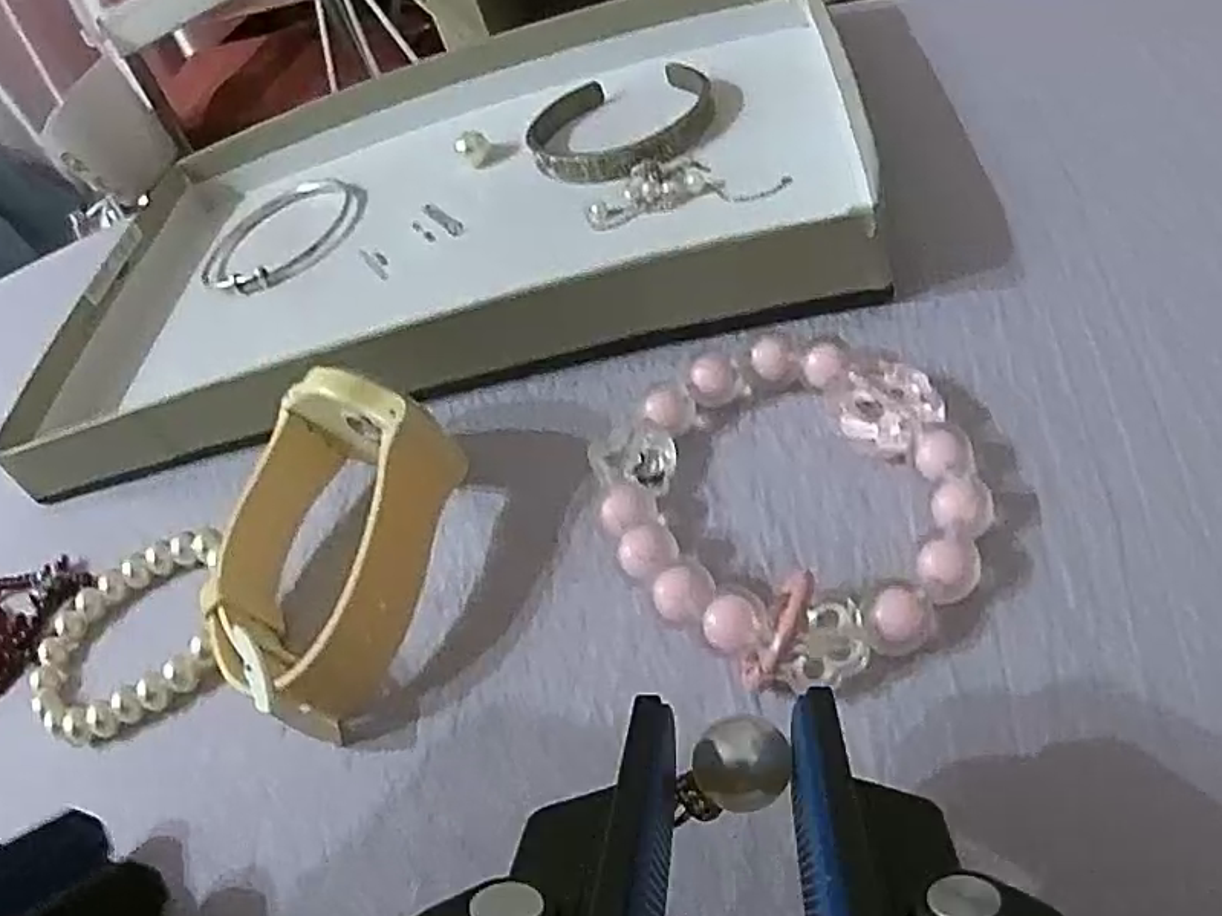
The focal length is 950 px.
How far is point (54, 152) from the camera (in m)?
0.562
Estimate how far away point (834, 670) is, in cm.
16.3
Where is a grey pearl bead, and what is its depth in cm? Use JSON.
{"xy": [739, 759], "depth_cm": 12.0}
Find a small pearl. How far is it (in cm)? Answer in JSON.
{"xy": [646, 551], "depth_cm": 18.3}
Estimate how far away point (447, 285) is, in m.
0.278
